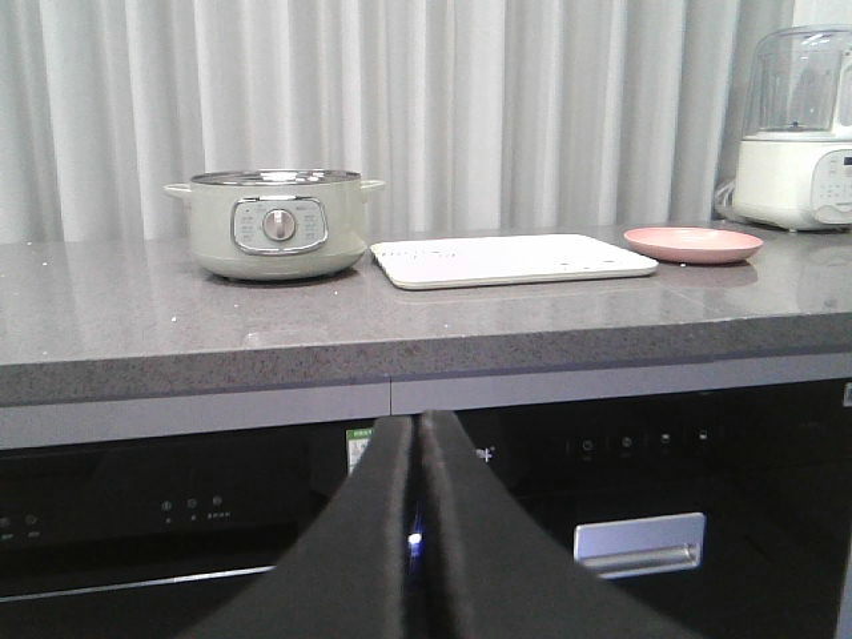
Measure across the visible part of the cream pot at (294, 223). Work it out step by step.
Actual size ≈ 23.5 cm
Edge pixels: (189, 226), (364, 222)
Size in pixels = √((364 − 189)² + (226 − 222)²) = 175 px
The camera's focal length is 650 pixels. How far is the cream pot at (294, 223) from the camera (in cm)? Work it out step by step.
Distance from the camera = focal length × actual size ÷ size in pixels = 650 × 23.5 ÷ 175 = 87.3 cm
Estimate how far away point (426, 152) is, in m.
1.250
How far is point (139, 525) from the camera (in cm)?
66.9
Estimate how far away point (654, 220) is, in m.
1.377
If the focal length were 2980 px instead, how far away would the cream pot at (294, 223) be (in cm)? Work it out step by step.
Distance from the camera = focal length × actual size ÷ size in pixels = 2980 × 23.5 ÷ 175 = 400.2 cm
